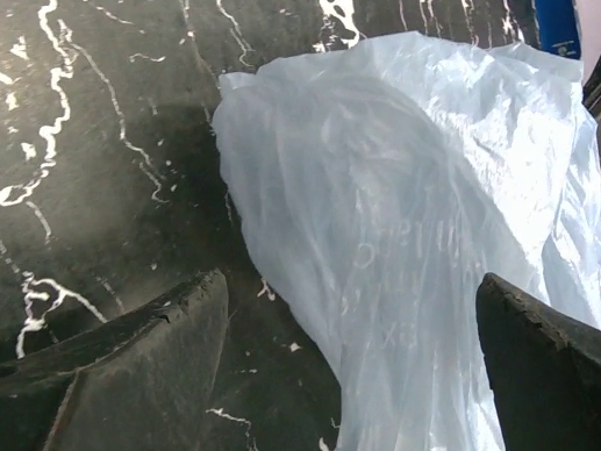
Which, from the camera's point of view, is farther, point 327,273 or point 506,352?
point 327,273

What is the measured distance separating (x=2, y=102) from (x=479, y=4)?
0.36 metres

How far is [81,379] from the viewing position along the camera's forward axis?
7.6cm

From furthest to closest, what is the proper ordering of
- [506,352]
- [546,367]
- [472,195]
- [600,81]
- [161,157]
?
[600,81]
[161,157]
[472,195]
[506,352]
[546,367]

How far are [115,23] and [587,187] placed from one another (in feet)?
0.61

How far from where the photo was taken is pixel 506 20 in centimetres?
43.1

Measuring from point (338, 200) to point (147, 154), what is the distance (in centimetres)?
7.3

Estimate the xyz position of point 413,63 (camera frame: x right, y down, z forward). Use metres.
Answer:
(0.036, -0.052, 0.157)

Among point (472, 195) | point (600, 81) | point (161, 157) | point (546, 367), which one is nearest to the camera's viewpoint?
point (546, 367)

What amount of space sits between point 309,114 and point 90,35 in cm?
7.5

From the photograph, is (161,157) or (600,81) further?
(600,81)

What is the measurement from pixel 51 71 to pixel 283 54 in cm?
10.2

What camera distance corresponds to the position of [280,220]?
0.17 meters

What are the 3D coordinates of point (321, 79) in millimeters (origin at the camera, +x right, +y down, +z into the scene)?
(7, -47, 163)

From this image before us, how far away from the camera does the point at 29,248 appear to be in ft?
0.51

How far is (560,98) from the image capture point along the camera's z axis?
0.17m

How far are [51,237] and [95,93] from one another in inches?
1.91

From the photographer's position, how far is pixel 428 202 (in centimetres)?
15.4

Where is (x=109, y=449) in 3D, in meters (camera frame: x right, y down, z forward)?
(-0.030, 0.035, 0.083)

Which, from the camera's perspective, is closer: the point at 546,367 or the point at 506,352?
the point at 546,367

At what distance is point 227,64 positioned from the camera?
20.9 centimetres

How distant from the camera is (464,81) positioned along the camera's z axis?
16.0 cm

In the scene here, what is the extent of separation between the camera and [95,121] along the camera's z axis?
171 millimetres
